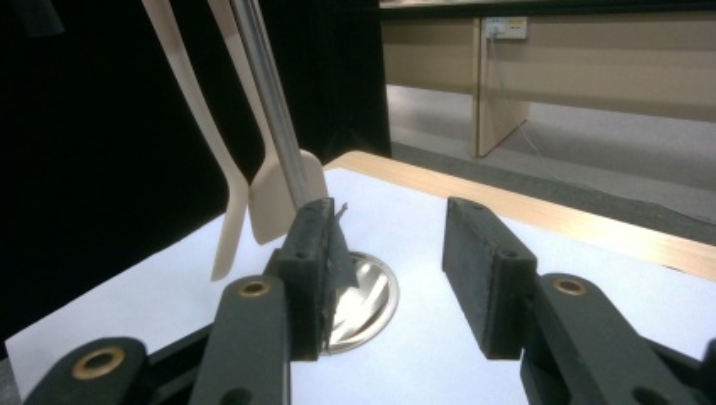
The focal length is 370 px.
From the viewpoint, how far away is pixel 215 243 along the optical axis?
520 mm

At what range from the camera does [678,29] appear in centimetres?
115.1

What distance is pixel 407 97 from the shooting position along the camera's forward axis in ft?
9.213

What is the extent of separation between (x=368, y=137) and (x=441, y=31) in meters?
0.649

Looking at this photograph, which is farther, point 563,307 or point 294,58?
point 294,58

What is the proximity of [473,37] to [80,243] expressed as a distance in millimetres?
1616

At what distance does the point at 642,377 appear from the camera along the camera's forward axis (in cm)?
5.0

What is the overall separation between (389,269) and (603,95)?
4.583ft

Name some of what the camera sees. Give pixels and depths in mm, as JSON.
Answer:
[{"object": "pole", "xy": [265, 93], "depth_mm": 278}]

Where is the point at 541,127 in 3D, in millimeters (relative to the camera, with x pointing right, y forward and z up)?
(1043, 2073, 428)

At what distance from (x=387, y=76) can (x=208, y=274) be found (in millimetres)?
1817

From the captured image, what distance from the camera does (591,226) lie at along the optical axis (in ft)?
1.501

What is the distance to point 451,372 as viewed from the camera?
319 millimetres

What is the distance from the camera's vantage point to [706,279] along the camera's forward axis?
0.374 metres

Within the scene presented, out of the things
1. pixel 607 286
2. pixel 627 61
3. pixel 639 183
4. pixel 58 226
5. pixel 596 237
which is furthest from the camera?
pixel 639 183

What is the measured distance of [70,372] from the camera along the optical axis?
51 mm

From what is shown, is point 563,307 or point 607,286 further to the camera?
point 607,286

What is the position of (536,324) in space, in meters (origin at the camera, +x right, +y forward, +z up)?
(0.035, 0.072, -0.024)
